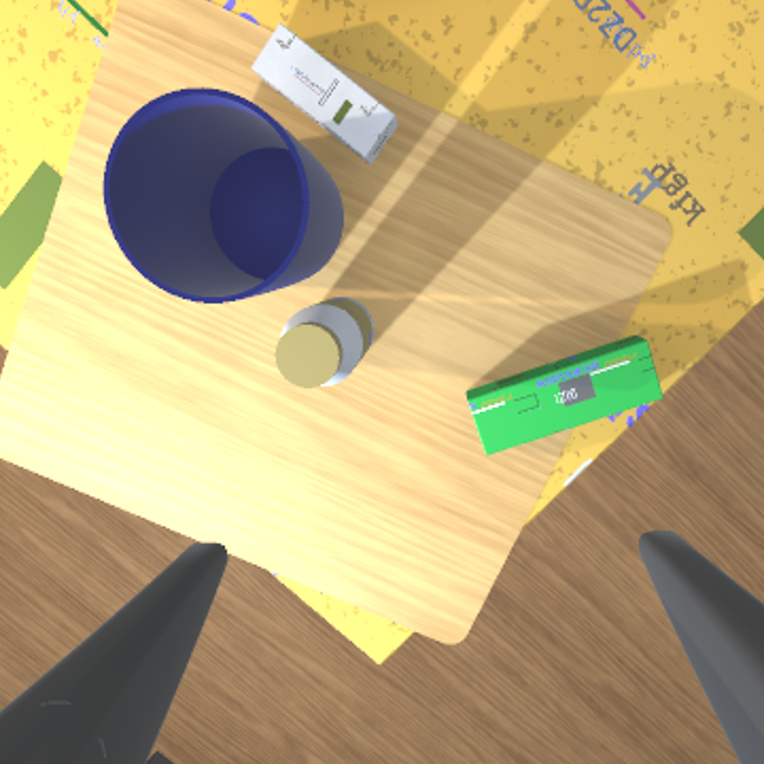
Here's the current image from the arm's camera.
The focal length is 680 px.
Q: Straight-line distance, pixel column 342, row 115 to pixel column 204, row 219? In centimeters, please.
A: 10 centimeters
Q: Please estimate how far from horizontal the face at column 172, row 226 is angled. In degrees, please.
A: 89°
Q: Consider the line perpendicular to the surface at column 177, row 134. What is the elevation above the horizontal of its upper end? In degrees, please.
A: 1°
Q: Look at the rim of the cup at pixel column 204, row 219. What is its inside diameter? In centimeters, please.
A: 8 centimeters
